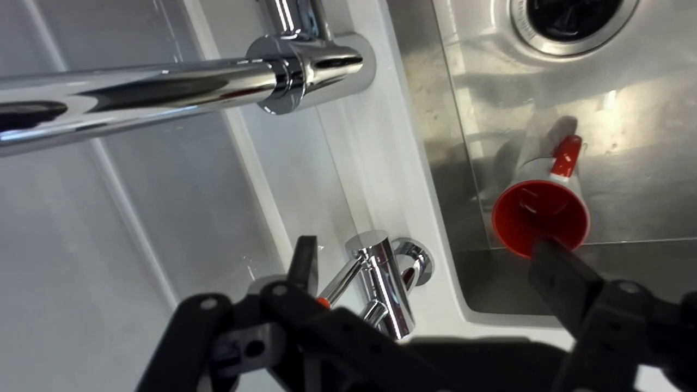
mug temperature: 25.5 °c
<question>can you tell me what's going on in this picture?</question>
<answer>a black gripper is held over a metal sink with a red and white mug in it, next to some chrome faucet fixtures on a white surround.</answer>
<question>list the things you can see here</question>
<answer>mug, sink, drain, chrome faucet fixtures, black gripper</answer>
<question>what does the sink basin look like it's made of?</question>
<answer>shiny metal, probably stainless steel</answer>
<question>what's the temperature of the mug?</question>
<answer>the mug is at 25.5 °c.</answer>
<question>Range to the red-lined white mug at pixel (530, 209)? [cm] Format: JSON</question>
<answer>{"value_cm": 47.0}</answer>
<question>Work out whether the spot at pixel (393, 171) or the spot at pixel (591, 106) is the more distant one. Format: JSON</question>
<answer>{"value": "spot at pixel (591, 106)"}</answer>
